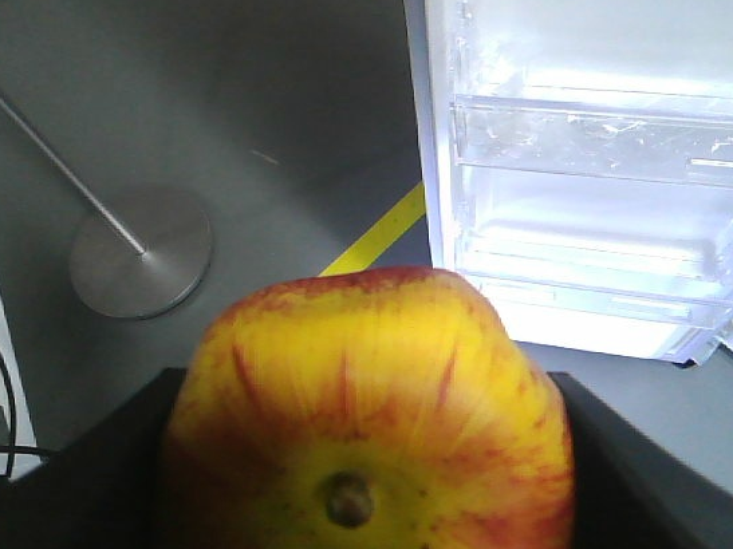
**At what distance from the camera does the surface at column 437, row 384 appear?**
9.0 centimeters

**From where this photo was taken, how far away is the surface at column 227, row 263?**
127.3 centimeters

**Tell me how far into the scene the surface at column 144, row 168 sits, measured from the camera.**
139.2 centimeters

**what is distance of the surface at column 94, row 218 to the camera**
129.7 centimeters

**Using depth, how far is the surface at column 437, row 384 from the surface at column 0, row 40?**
188.5 centimeters

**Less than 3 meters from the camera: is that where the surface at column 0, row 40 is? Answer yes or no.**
yes

